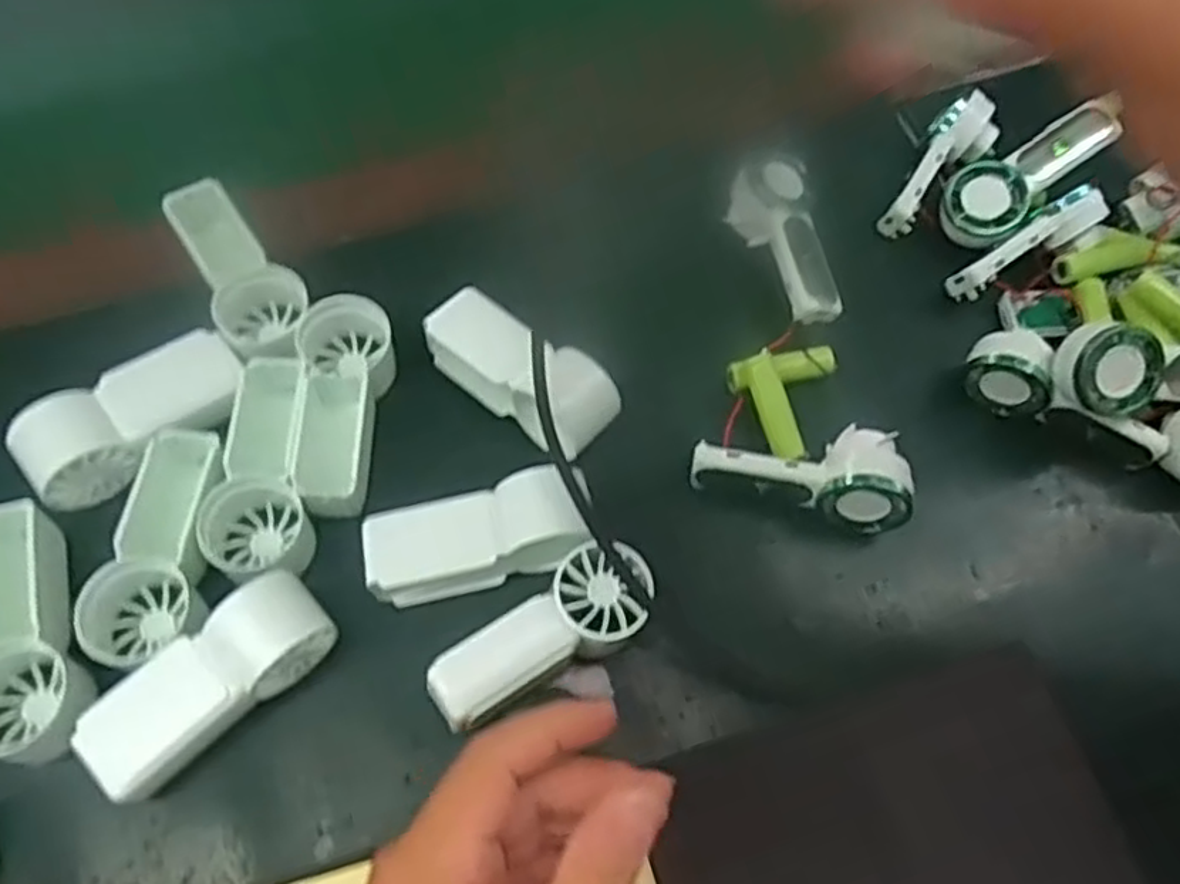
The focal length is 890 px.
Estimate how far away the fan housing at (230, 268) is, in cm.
41.0
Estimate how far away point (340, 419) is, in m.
0.38
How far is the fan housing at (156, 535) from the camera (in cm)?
35.7
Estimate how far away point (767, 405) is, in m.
0.40
